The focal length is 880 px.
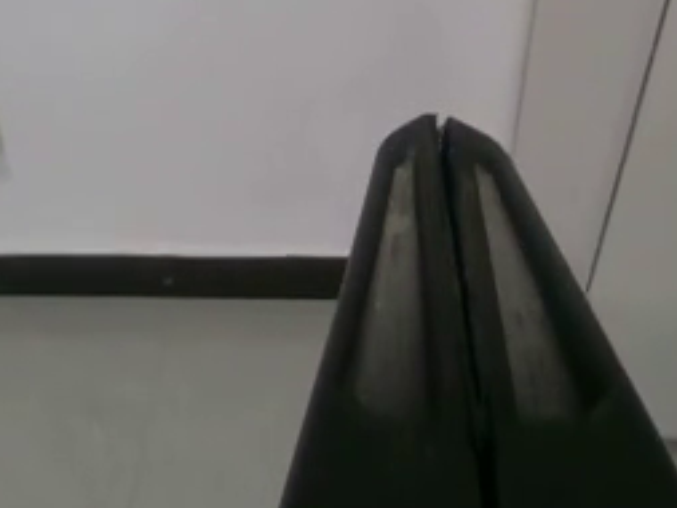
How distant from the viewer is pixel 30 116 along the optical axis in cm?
98.4

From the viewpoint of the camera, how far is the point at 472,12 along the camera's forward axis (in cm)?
87.1

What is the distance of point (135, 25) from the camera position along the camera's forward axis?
0.894 meters

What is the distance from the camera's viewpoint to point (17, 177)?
1.054m

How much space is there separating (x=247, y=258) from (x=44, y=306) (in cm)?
28.7

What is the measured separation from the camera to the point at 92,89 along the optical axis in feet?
3.136

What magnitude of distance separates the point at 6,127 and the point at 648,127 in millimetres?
727

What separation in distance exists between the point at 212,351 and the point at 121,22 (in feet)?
1.468

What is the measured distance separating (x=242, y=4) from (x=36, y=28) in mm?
219

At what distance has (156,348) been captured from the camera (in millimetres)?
1149

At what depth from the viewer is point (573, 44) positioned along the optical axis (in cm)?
69.3

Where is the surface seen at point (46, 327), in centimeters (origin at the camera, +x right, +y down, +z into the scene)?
(-38.5, 9.4, 117.0)

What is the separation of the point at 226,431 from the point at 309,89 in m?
0.430

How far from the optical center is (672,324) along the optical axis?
0.747 metres

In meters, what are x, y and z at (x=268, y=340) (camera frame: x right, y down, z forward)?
(-0.093, 0.110, 1.155)

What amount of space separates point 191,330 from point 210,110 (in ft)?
1.066

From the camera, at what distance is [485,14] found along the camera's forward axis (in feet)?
2.858

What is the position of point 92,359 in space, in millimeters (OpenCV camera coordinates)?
(-317, 133, 1143)
